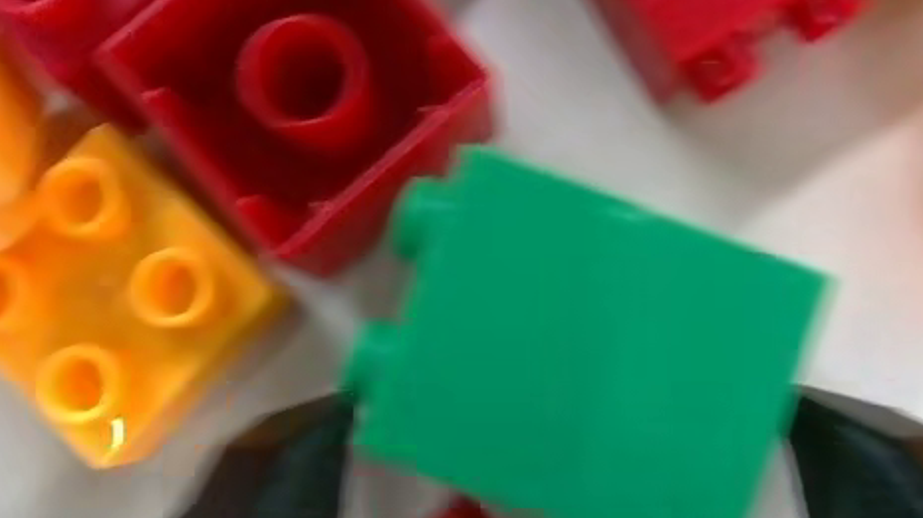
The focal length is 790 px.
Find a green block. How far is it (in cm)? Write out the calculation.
Position in the image: (582, 380)
Edges: (407, 297), (781, 436)
Size in the image = sqrt((781 - 407)^2 + (436 - 297)^2) = 399 px
Actual size: about 4.4 cm
Depth = focal length * actual size / size in the image = 790 * 4.4 / 399 = 8.7 cm
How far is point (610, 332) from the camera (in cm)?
8.6
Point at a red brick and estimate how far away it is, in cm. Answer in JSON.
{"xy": [284, 82], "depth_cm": 9.5}
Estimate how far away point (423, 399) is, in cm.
8.6
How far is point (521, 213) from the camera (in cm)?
8.6
